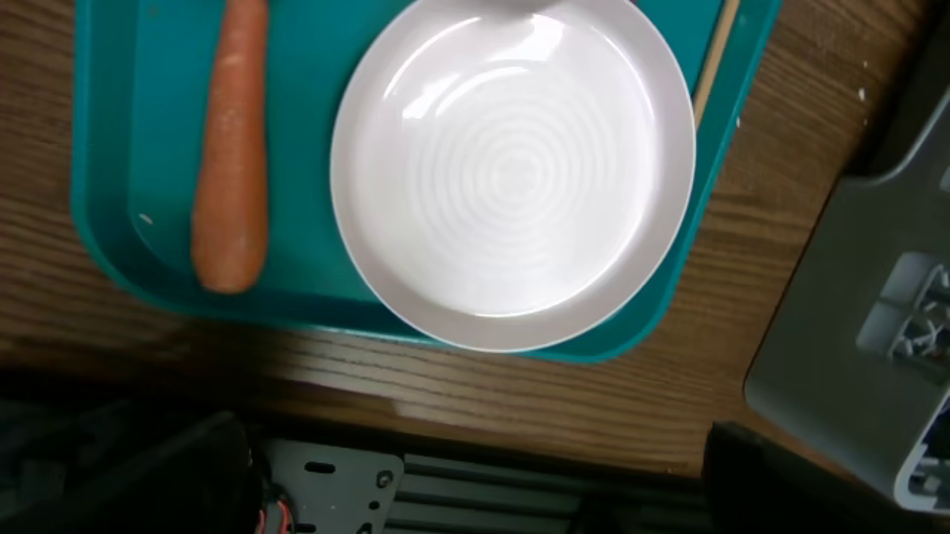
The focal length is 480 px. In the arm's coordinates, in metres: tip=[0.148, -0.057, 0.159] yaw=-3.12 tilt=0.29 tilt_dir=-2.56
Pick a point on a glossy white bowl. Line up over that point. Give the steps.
Glossy white bowl: at (512, 157)
Going straight down, the gripper lands at: (397, 240)
Gap right in the image ≈ 0.061 m
Gap up in the image ≈ 0.040 m
Image right, in the arm's axes = (cos(yaw), sin(yaw)) = (cos(-3.12), sin(-3.12)) = (-1.000, -0.022)
Image up, in the arm's axes = (-sin(yaw), cos(yaw)) = (0.022, -1.000)
Move = gap right · image right + gap up · image up = 0.061 · (-1.000, -0.022) + 0.040 · (0.022, -1.000) = (-0.060, -0.041) m
Target = tip + move = (0.148, -0.057) + (-0.060, -0.041) = (0.088, -0.098) m
Distance to move = √((-0.060)² + (-0.041)²) = 0.073 m
Lined up to begin with (within 0.02 m)? 0.073 ≥ 0.02, so no
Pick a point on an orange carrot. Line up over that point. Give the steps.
Orange carrot: at (229, 214)
Going straight down, the gripper lands at: (397, 240)
Gap right in the image ≈ -0.072 m
Gap up in the image ≈ 0.020 m
Image right, in the arm's axes = (cos(yaw), sin(yaw)) = (cos(-3.12), sin(-3.12)) = (-1.000, -0.022)
Image up, in the arm's axes = (-sin(yaw), cos(yaw)) = (0.022, -1.000)
Move = gap right · image right + gap up · image up = -0.072 · (-1.000, -0.022) + 0.020 · (0.022, -1.000) = (0.072, -0.018) m
Target = tip + move = (0.148, -0.057) + (0.072, -0.018) = (0.220, -0.075) m
Distance to move = √(0.072² + (-0.018)²) = 0.074 m
Lined up to begin with (within 0.02 m)? 0.074 ≥ 0.02, so no
